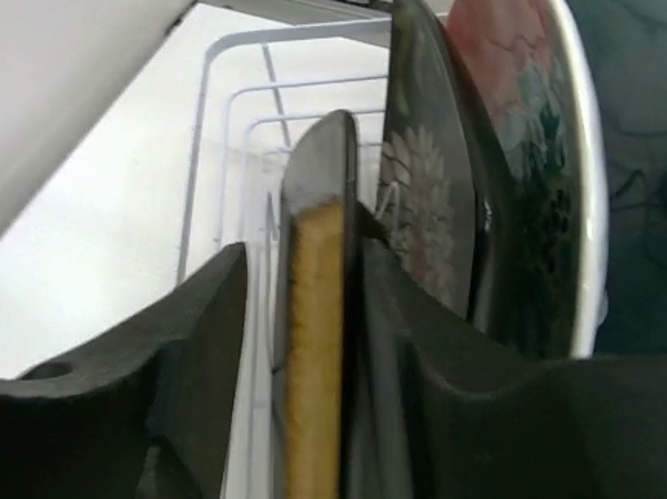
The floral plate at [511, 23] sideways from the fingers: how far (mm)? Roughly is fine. Right 81 mm.
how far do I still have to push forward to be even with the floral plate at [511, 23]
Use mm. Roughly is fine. 124 mm.
